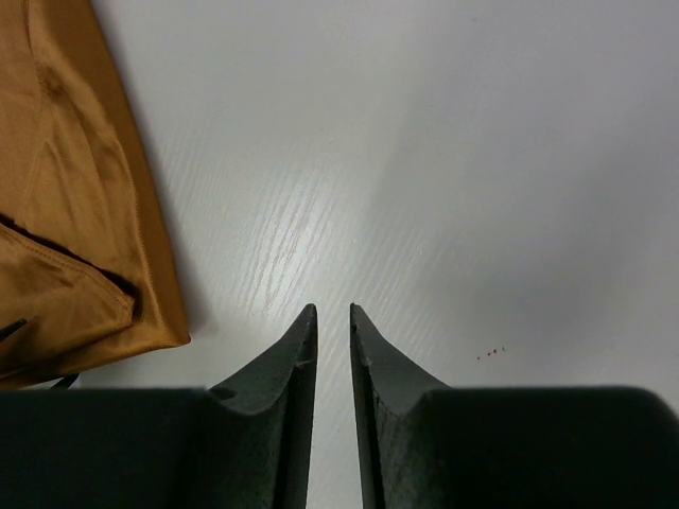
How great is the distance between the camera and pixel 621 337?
178 millimetres

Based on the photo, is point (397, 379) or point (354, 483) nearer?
point (397, 379)

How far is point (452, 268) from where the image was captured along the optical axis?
0.646 feet

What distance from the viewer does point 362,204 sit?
207mm

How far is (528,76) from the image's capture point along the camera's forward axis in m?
0.179

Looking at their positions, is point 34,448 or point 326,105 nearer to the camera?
point 34,448

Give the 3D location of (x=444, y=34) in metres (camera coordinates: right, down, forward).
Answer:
(0.049, -0.101, 0.188)

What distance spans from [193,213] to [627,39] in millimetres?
222

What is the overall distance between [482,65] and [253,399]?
177 millimetres

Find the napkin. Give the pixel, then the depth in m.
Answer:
(74,212), 0.259 m

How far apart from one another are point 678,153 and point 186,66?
9.44 inches

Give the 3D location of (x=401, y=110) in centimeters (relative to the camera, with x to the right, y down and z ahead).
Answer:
(3.0, -6.9, 19.7)

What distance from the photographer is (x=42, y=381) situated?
26.5cm

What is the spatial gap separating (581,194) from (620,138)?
2.7 centimetres

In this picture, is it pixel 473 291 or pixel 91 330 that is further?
pixel 91 330

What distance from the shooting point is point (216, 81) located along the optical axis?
0.737ft

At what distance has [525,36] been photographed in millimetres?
178

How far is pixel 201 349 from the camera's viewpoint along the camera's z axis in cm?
24.5
